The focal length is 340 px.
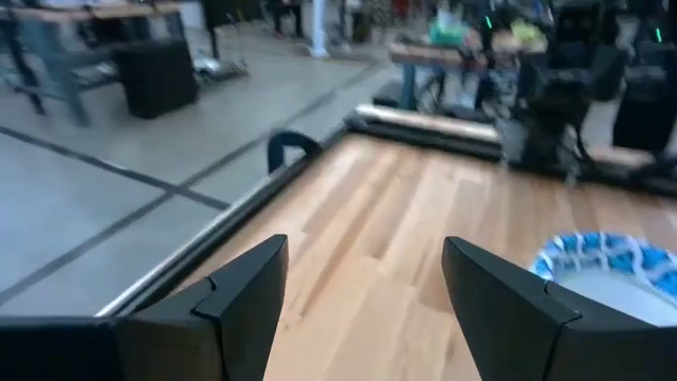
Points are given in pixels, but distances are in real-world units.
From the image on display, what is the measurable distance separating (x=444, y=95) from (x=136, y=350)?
2.800 metres

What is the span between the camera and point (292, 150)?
0.614 m

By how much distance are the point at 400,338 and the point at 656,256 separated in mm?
264

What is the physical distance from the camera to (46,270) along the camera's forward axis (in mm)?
1479

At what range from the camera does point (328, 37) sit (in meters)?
5.464

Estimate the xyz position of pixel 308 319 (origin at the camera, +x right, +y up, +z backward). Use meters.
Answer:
(-0.032, -0.124, -0.338)

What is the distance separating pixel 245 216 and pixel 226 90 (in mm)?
3604

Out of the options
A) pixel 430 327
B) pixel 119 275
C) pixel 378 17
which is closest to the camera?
pixel 430 327

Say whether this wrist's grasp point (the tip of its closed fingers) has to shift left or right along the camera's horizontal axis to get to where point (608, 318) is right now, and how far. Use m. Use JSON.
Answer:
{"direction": "right", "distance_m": 0.037}

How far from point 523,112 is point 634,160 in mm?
204

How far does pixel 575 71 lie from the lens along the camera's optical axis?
41.8cm

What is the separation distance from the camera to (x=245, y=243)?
1.405ft

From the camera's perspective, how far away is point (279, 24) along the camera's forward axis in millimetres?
5430

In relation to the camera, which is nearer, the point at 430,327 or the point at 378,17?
the point at 430,327

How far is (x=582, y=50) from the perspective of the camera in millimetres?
409

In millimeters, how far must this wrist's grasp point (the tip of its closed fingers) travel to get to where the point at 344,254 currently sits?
312

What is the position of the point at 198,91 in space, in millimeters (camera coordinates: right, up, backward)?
(-1397, 1002, -3348)

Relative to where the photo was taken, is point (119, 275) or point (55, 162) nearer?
point (119, 275)

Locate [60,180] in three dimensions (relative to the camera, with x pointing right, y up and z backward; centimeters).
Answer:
(-173.8, 8.2, -210.5)

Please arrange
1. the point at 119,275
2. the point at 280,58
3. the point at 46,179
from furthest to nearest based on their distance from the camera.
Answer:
the point at 280,58
the point at 46,179
the point at 119,275

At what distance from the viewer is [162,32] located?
3.346 metres

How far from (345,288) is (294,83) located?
3867mm

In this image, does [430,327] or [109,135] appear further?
[109,135]

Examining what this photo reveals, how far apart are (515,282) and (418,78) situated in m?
1.704

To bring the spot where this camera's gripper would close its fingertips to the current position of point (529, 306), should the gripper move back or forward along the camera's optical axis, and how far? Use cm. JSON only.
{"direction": "back", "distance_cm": 4.3}

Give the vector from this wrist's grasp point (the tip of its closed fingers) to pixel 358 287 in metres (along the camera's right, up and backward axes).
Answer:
(0.009, -0.083, -0.264)

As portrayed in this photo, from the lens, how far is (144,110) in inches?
114.88
